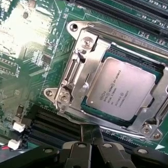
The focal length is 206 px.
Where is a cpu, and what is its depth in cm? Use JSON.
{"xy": [120, 91], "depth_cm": 14.6}
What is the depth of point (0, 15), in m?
0.144
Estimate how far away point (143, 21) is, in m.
0.130
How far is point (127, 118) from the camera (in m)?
0.155
